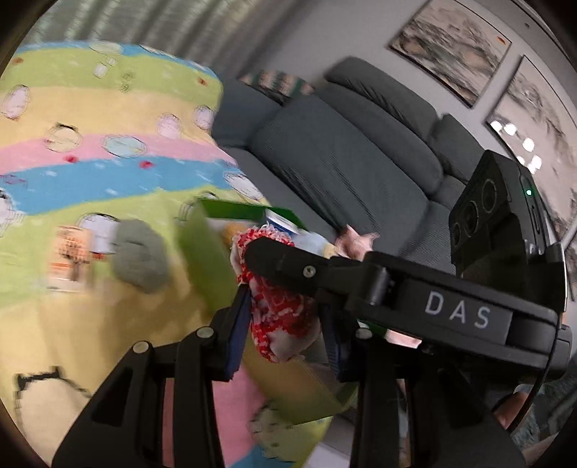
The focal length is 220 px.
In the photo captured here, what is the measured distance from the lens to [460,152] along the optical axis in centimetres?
72.2

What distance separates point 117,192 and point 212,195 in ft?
0.589

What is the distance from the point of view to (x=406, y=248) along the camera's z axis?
2.345 ft

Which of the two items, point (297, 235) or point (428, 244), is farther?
point (428, 244)

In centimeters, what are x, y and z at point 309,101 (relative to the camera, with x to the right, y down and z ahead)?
(8.3, -53.4, 77.7)

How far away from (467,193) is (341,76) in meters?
0.996

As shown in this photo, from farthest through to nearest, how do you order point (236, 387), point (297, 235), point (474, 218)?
point (297, 235) > point (236, 387) > point (474, 218)

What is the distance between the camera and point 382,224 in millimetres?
691

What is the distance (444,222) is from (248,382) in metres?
0.802

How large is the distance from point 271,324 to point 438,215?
0.810m

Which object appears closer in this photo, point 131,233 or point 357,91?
point 131,233

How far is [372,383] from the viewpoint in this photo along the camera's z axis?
0.051 metres

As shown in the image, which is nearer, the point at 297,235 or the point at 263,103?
the point at 297,235

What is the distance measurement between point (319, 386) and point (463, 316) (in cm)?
15.2

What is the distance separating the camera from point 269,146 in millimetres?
761

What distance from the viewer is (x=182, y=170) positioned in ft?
1.333

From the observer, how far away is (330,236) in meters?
0.655

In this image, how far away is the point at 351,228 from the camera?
0.654m

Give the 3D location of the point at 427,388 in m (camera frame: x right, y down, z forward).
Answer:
(0.042, 0.047, 0.045)

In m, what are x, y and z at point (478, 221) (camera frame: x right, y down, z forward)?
(0.103, -0.007, 0.087)

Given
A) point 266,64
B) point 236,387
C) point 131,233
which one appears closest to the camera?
point 236,387

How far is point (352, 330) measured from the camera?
78mm

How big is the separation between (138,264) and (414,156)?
94.8 cm
